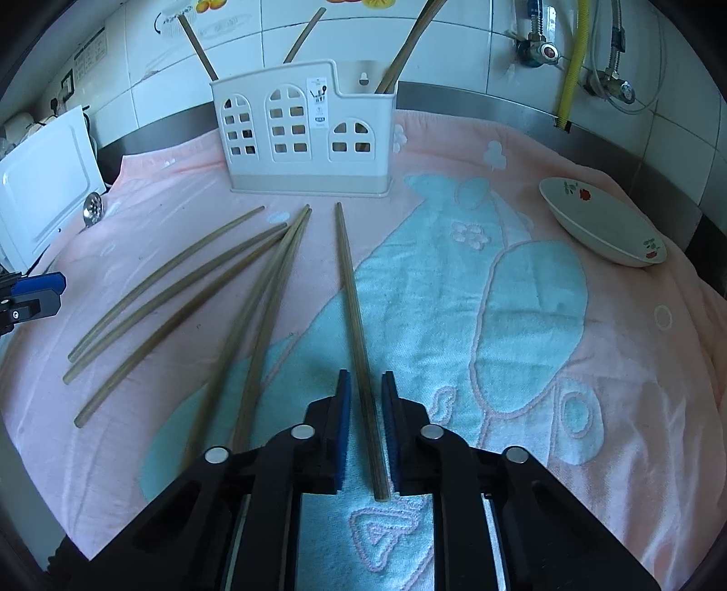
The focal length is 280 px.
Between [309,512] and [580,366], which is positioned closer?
[309,512]

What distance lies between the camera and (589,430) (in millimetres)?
106

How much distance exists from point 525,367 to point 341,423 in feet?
0.369

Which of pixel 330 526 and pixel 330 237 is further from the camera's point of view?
pixel 330 237

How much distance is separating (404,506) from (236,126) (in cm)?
34.0

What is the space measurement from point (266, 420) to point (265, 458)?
6.2cm

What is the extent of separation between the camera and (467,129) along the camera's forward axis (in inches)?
11.89

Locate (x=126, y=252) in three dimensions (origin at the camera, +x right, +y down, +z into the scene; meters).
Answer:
(-0.259, -0.062, 0.220)

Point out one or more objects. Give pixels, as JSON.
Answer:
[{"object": "white appliance", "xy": [41, 187]}, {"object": "floral white dish", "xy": [605, 223]}]

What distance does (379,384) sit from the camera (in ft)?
0.441

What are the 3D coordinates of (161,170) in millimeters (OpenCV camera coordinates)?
(-375, -259, 372)

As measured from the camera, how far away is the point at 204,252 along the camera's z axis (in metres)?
0.210

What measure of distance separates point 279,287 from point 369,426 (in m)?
0.105

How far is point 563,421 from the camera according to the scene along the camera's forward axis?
113 mm

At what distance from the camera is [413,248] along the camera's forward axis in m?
0.208

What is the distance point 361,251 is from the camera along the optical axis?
0.676ft

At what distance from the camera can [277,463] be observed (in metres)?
0.062

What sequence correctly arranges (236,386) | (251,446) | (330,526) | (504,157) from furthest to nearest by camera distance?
(504,157), (236,386), (251,446), (330,526)
